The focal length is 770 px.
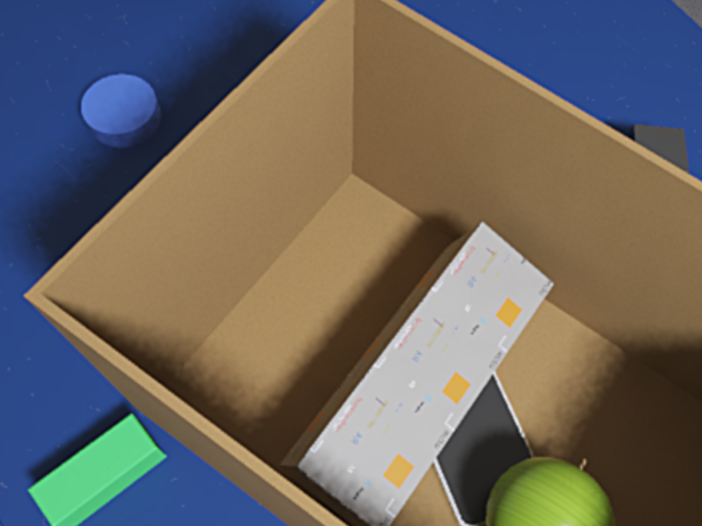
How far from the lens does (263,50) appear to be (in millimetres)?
718

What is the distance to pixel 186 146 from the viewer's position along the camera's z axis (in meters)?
0.415

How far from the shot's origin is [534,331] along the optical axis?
601 mm

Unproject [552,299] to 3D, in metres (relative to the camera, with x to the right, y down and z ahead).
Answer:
(0.161, 0.029, 0.605)

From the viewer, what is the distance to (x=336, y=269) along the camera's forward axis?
2.045 feet

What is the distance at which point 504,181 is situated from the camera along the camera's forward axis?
20.51 inches

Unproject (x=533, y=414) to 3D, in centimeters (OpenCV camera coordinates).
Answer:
(13.8, 11.5, 57.4)

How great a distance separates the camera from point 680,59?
72.0cm

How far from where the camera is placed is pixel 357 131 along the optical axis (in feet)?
1.965

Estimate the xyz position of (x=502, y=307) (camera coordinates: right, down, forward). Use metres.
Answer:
(0.105, 0.031, 0.527)

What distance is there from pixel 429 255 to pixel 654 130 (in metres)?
0.218

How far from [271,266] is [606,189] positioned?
279 millimetres

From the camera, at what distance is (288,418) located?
0.573 m

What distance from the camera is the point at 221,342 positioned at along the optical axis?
1.960ft
